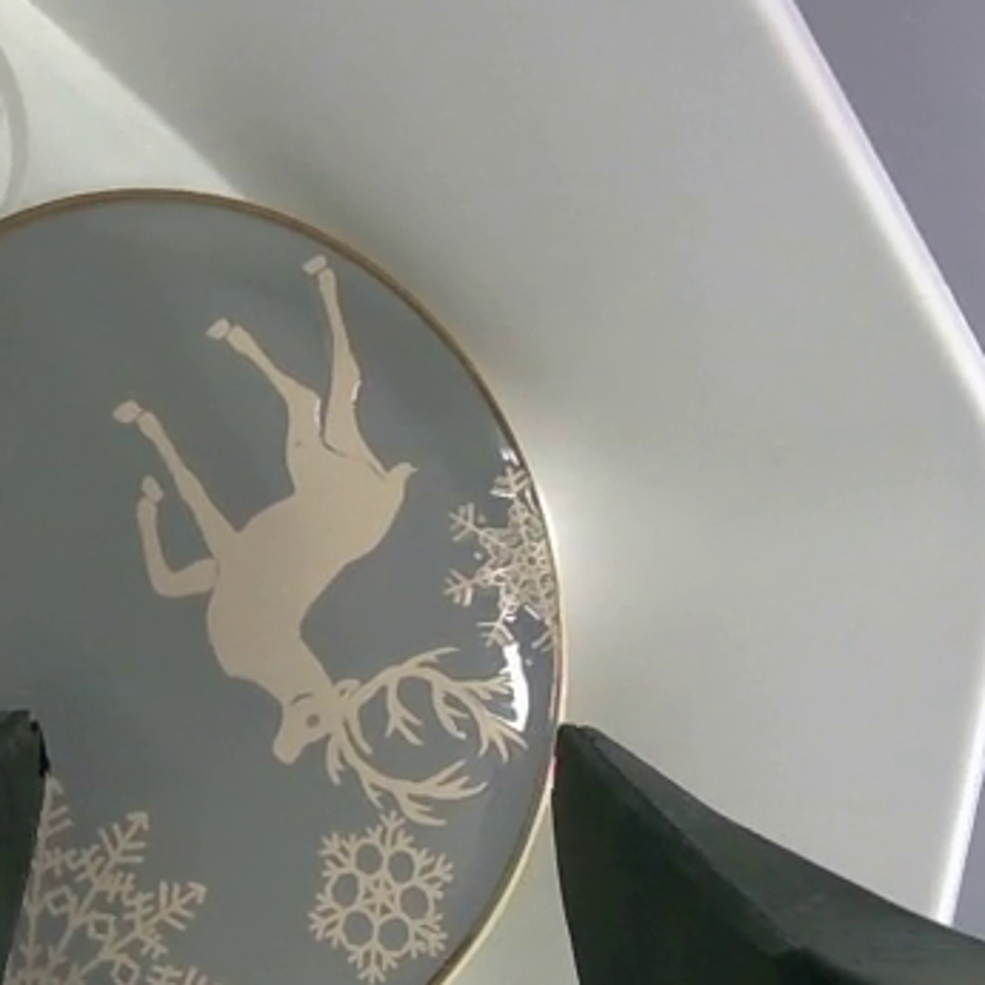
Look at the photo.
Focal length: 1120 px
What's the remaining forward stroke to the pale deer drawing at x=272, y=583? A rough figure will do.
About 11 cm.
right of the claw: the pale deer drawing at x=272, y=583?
No.
